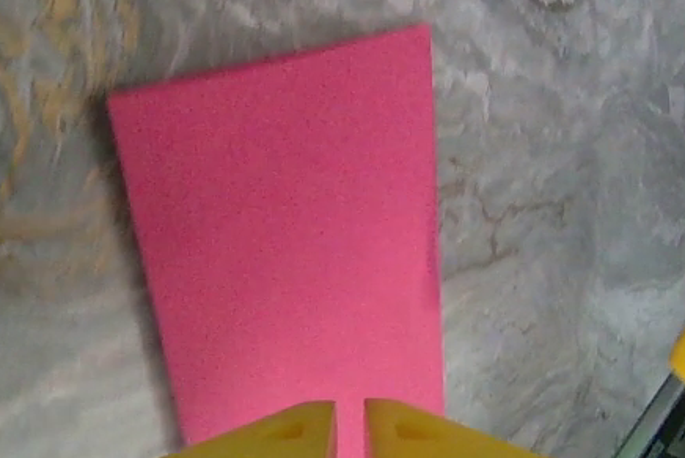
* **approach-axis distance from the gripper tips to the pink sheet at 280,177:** 5.7 cm
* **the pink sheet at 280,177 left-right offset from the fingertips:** left: 1.5 cm
